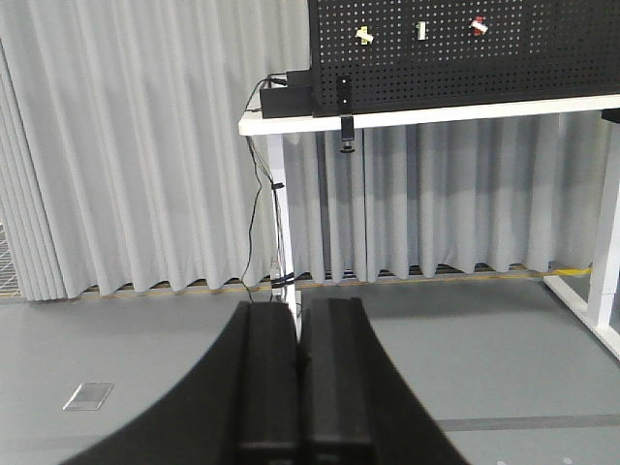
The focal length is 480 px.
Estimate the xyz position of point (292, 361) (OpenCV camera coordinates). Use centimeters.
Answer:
(-0.1, 2.9, 9.3)

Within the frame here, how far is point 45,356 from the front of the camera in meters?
1.712

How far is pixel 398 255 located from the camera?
2.026 metres

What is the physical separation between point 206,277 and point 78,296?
22.10 inches

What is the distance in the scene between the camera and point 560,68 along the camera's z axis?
110.1cm

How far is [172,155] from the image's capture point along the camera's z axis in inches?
76.05

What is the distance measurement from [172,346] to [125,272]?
55.7 centimetres

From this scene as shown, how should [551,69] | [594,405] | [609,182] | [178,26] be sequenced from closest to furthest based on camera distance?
[551,69]
[594,405]
[609,182]
[178,26]

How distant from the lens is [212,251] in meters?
2.039

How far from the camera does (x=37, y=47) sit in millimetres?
1784

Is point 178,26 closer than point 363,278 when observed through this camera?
Yes

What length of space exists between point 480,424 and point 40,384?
4.441 feet

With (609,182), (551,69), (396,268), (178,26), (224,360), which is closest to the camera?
(224,360)

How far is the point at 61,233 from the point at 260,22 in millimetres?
1169

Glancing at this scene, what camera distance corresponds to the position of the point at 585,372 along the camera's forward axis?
145.4 cm

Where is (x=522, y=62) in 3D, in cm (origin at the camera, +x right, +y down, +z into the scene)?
(51.1, -34.0, 109.7)

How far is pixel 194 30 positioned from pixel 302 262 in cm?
103.4

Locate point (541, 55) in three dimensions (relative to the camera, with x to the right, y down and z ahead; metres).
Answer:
(0.550, -0.354, 1.091)

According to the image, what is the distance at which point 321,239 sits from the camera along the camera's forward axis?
2.014m

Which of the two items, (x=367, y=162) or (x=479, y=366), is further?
(x=367, y=162)

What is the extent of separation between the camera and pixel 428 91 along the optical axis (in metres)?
1.119

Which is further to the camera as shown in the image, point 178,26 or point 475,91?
point 178,26

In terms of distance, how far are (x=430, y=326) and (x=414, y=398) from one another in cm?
176.7
